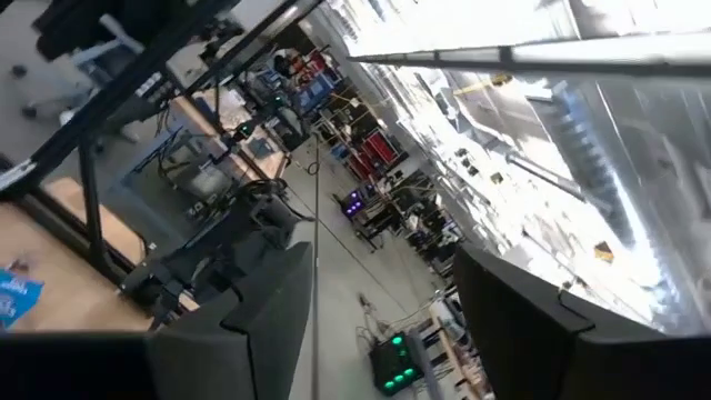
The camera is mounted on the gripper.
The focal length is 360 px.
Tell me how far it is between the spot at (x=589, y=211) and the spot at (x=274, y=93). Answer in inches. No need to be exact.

135

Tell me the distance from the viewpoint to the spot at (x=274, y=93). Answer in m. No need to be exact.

3.03

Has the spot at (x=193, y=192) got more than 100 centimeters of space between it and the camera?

yep

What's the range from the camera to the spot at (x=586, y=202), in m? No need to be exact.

3.74

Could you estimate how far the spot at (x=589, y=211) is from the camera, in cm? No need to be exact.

382

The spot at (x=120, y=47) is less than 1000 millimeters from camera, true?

nope

